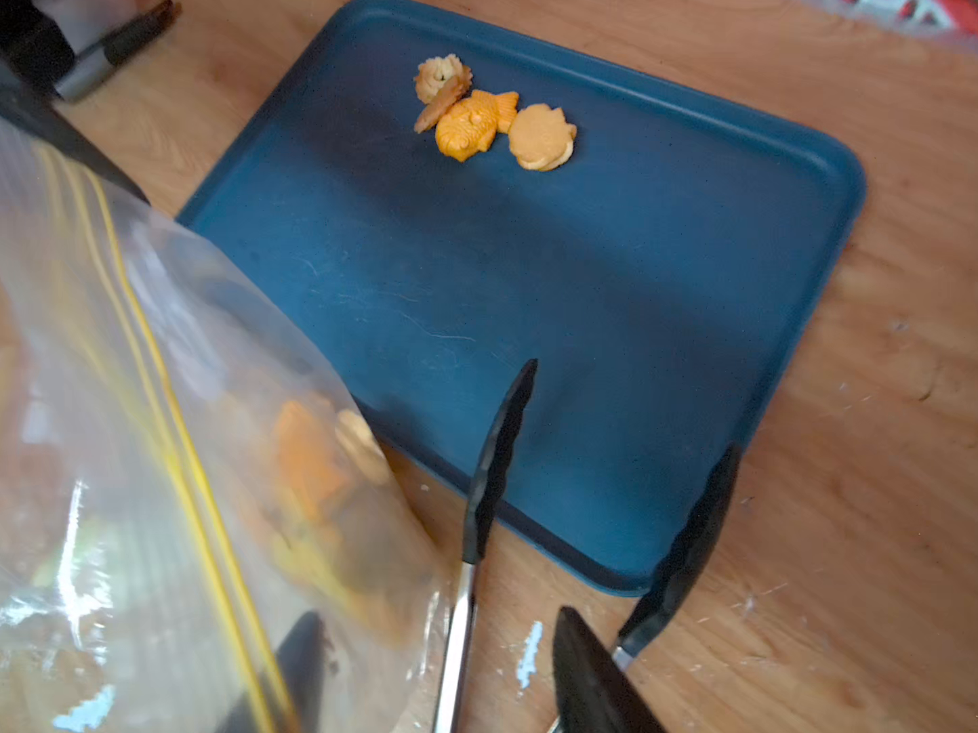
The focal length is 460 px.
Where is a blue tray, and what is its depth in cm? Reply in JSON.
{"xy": [641, 264], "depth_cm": 26.8}
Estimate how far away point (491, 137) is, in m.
0.30
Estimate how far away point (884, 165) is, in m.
0.26
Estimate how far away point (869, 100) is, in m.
0.28
